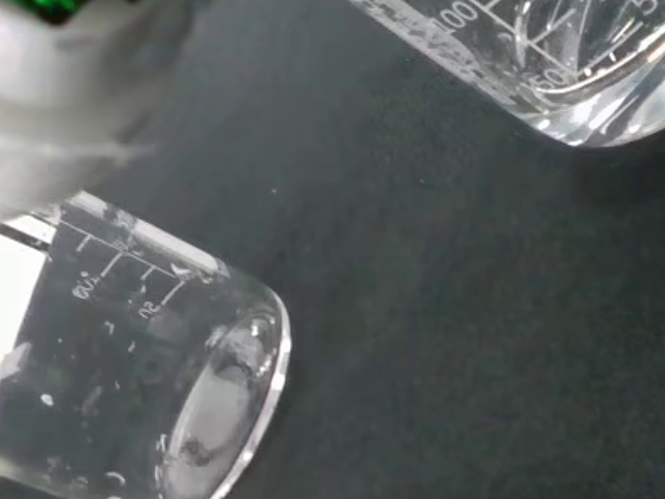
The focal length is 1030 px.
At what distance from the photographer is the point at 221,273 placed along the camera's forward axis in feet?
0.774

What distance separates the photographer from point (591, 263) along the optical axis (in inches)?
6.09

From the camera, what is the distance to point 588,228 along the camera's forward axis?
6.28 inches

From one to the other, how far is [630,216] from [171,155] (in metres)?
0.301

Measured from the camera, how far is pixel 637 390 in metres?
0.133

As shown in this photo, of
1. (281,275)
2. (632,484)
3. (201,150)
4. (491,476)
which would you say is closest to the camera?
(632,484)

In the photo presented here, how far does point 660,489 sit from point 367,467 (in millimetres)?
69

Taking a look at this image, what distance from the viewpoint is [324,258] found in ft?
0.795

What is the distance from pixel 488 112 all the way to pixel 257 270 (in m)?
0.093

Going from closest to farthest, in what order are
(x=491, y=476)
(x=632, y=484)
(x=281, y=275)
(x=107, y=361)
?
1. (x=632, y=484)
2. (x=491, y=476)
3. (x=107, y=361)
4. (x=281, y=275)

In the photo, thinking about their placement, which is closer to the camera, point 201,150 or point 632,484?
point 632,484

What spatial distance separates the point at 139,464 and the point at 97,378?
0.022 metres

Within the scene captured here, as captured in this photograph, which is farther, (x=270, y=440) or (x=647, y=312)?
(x=270, y=440)

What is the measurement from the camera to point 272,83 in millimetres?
352

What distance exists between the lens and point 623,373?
137 millimetres

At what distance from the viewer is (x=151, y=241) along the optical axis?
0.228 metres

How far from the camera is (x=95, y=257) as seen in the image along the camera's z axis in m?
0.217

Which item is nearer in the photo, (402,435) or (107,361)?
(402,435)

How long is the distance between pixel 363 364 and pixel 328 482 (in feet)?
0.080

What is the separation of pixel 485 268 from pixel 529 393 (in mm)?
33

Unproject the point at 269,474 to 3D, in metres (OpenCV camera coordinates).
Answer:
(-0.013, 0.047, 0.213)

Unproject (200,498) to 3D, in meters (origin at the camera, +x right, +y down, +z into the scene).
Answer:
(-0.029, 0.055, 0.227)

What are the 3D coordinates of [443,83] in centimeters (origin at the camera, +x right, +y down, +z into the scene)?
(2.5, -3.8, 23.3)
